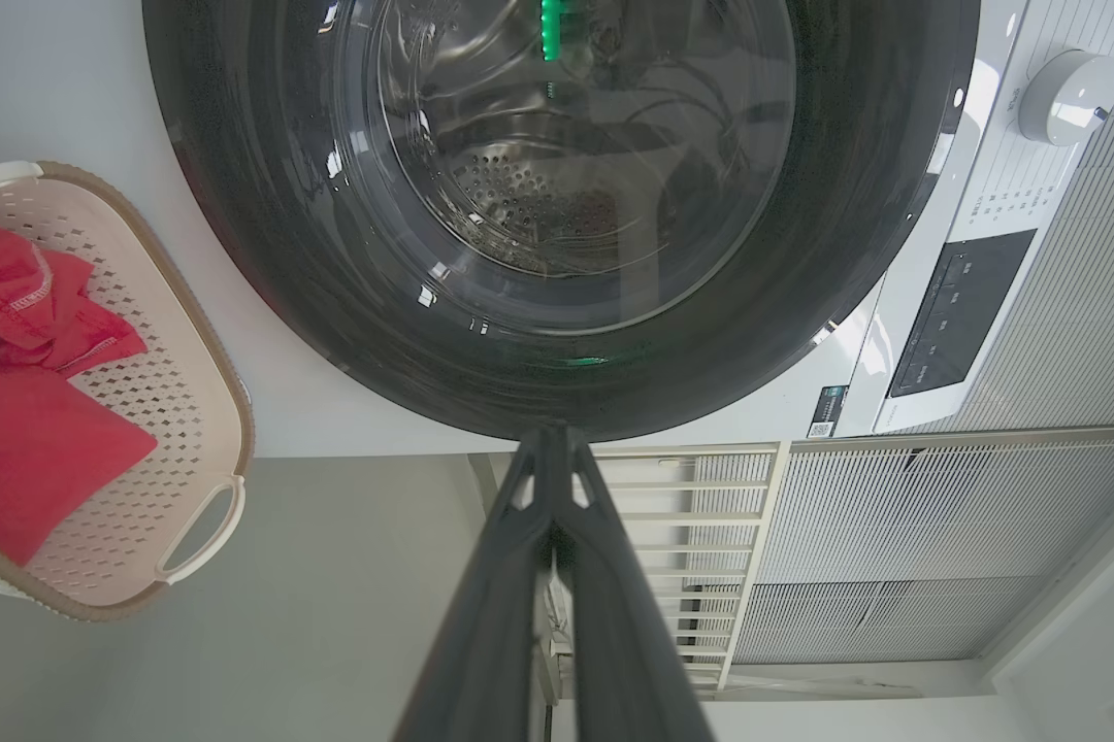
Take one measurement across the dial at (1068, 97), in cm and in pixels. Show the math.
Physical span: about 5.8 cm
Opposite edges: (1054, 144), (1083, 50)
Span in pixels = sqrt((1083 - 1054)^2 + (144 - 50)^2) = 98 px
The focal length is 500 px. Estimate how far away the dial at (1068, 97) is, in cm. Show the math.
Distance from the camera = focal length * physical span / span in pixels = 500 * 5.8 / 98 = 29.6 cm
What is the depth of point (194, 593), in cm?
60.8
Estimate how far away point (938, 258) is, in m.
0.362
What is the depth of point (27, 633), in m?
0.408
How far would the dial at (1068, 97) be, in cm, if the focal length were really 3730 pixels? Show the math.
Distance from the camera = focal length * physical span / span in pixels = 3730 * 5.8 / 98 = 220.8 cm
